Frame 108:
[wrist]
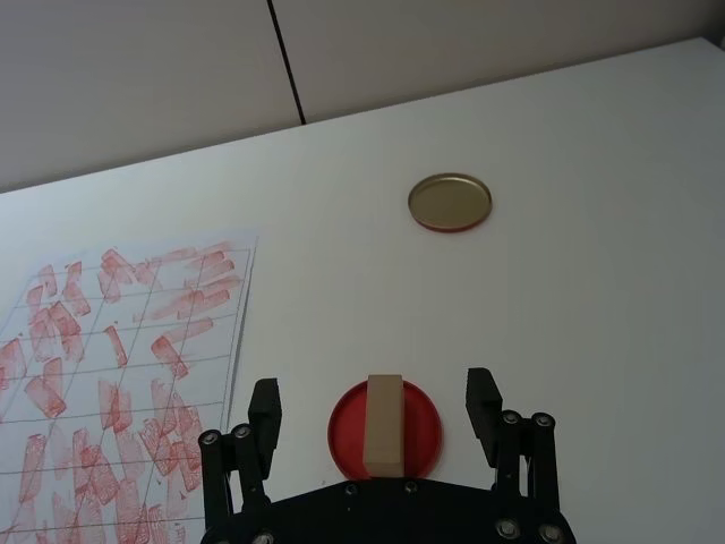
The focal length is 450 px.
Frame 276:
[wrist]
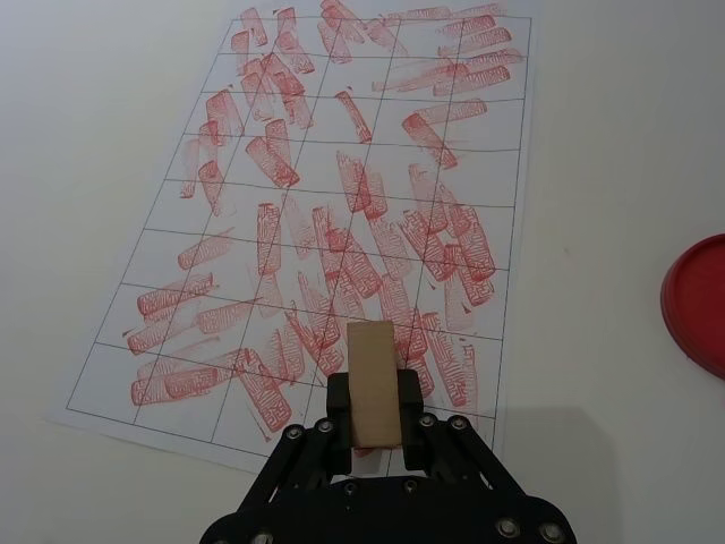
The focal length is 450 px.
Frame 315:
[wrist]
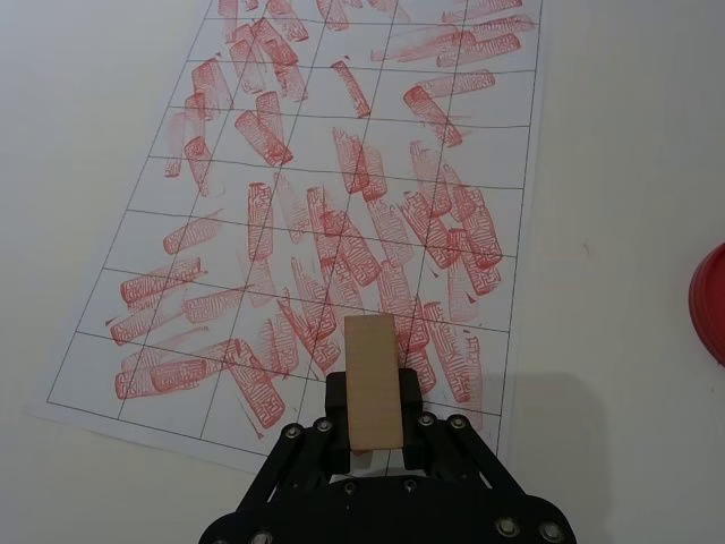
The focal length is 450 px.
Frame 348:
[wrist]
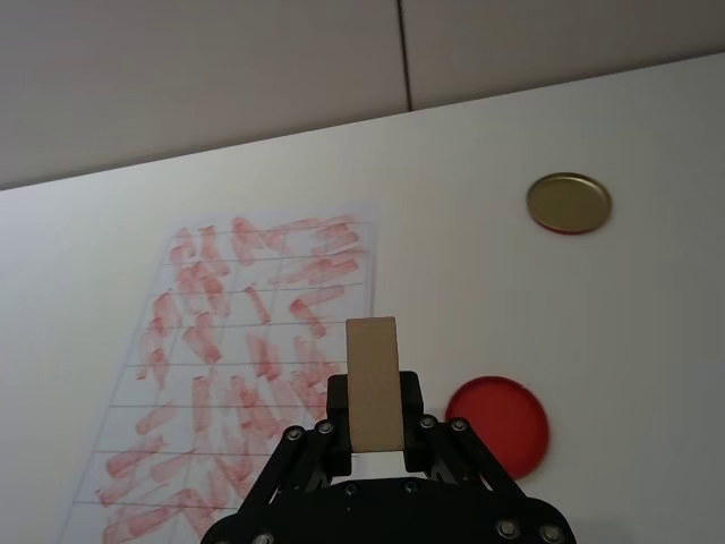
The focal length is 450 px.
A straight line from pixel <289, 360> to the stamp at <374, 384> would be 7.5 inches long.
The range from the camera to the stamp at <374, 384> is 6.2 inches.
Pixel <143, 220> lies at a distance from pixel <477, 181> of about 12.8 inches.
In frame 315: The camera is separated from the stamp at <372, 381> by 6.1 inches.
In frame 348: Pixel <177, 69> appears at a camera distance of 17.2 inches.
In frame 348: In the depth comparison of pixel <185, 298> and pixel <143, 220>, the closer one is pixel <185, 298>.
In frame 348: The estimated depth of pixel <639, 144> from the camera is 15.6 inches.
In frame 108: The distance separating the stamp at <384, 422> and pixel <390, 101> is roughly 13.9 inches.
